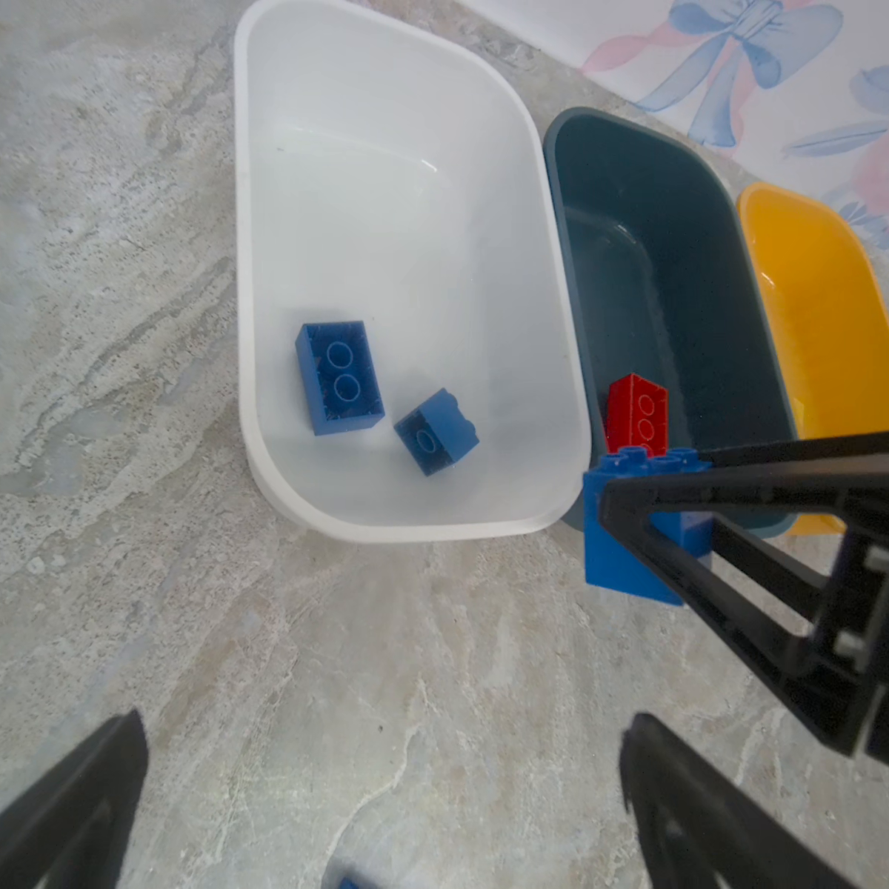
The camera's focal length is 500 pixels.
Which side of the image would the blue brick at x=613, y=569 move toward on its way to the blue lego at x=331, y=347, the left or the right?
left
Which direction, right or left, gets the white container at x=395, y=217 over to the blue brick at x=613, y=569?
right
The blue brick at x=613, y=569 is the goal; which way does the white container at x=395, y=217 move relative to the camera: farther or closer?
closer
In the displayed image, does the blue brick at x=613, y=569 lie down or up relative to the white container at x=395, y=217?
down
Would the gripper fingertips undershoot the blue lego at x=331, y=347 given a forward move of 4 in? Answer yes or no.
yes
